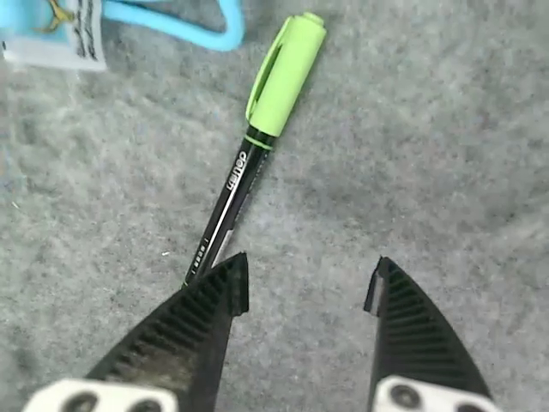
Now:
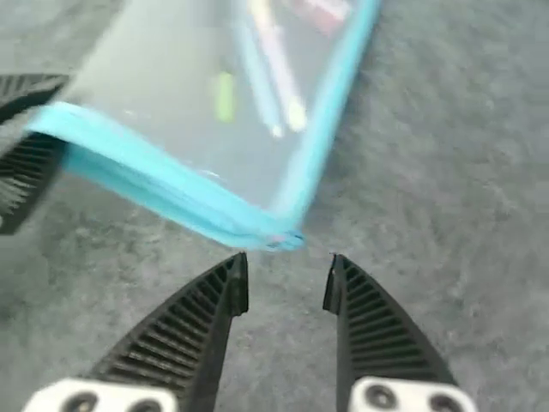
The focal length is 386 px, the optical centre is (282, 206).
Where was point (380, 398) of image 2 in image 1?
on the gripper
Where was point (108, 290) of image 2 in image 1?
[13, 207]
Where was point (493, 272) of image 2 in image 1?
out of view
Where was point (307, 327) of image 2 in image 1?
[353, 243]
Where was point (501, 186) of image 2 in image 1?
out of view
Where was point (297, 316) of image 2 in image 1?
[334, 226]
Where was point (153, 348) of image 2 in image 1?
on the gripper
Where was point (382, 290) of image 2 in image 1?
on the gripper
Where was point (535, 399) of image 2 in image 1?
out of view
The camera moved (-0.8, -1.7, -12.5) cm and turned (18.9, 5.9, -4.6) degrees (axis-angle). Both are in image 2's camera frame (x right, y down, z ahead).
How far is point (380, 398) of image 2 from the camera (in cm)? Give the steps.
Same point in image 1: it moves with the camera, so can't triangulate
Depth by eye: about 7.5 cm
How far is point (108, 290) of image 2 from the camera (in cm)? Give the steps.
Same point in image 1: (13, 207)
Lens distortion: small
With the camera's turn undone = (13, 207) rotated by (-18.9, -5.9, 4.6) degrees = (-72, 318)
Parallax in x = -72 - 108 = -180 px
Pixels from centre = -72 - 282 = -354 px
Depth = (focal length * move right - pixels from centre * move ahead) / parallax = (386 * (-0.8) - (-354) * (-12.5)) / (-180) = (-308.8 - 4425) / (-180) = -4733.8 / (-180) = 26.3 cm
